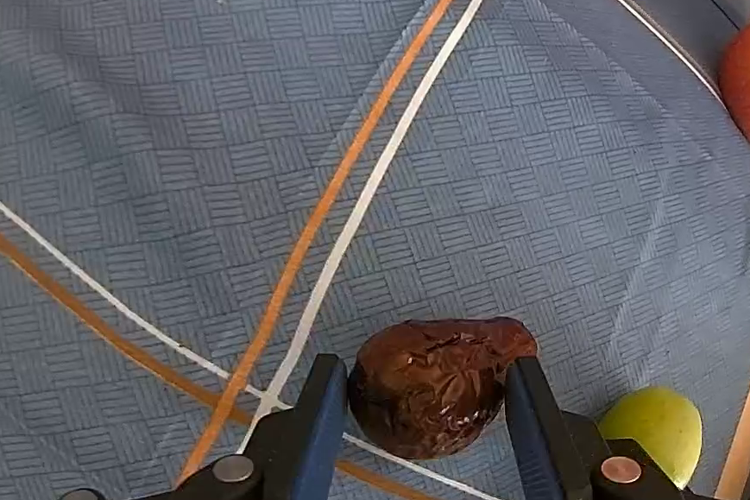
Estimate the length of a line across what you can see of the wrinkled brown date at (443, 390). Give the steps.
Real size ≈ 3.2 cm
Edge pixels: (441, 319), (445, 456)
Size in the image = √((445 − 441)² + (456 − 319)²) = 137 px
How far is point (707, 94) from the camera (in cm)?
23.3
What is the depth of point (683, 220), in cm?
19.8
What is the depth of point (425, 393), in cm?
10.6
